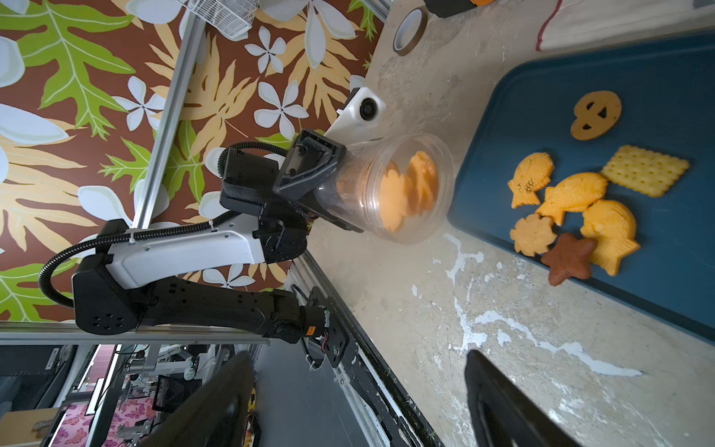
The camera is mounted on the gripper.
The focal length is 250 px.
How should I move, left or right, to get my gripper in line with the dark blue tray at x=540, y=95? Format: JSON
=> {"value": "right"}
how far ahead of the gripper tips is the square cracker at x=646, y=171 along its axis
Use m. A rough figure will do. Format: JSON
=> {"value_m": 0.15}
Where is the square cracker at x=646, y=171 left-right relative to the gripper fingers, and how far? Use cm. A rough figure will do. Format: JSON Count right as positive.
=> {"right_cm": 25}
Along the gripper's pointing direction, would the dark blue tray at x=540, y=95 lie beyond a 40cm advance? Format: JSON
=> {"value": false}
